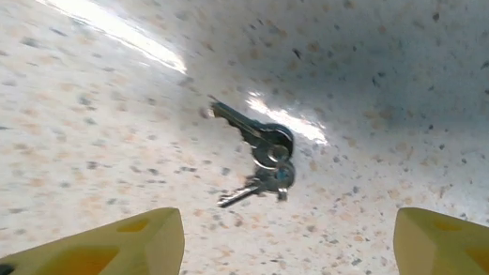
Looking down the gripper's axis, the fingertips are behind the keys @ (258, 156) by 3.2 cm.
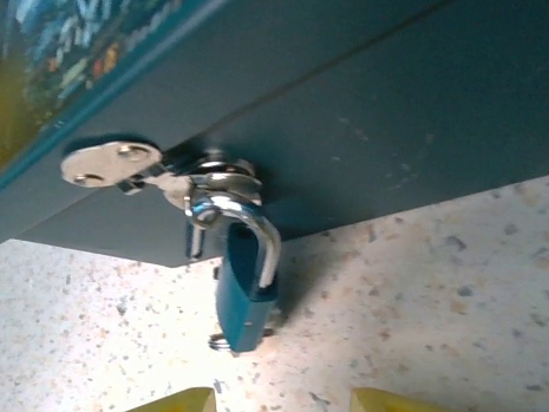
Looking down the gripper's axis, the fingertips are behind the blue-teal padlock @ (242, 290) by 1.8 cm.
